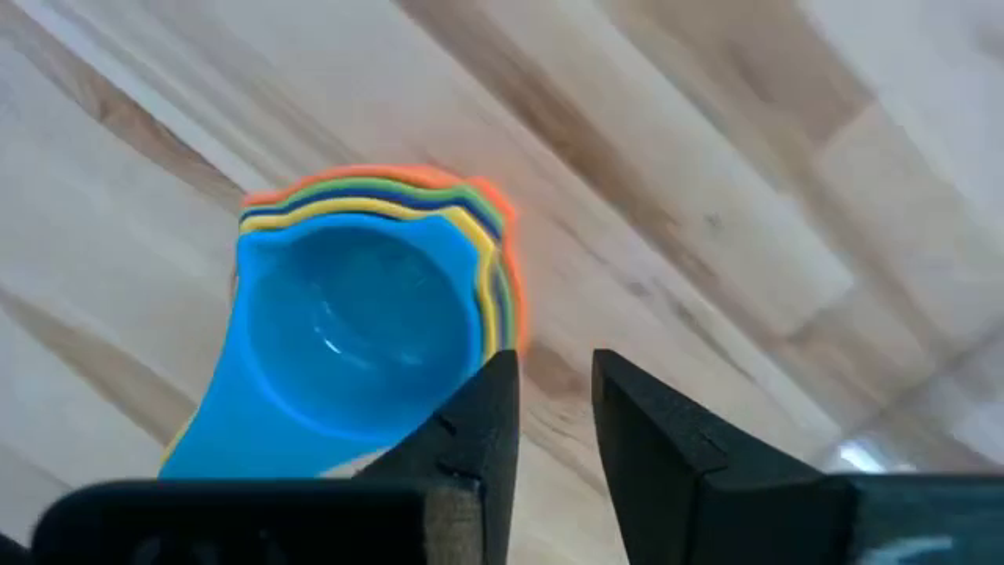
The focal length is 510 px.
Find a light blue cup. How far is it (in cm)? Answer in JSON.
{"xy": [353, 339], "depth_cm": 15.7}
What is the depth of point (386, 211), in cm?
13.0
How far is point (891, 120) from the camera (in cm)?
17.4
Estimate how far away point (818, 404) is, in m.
0.211
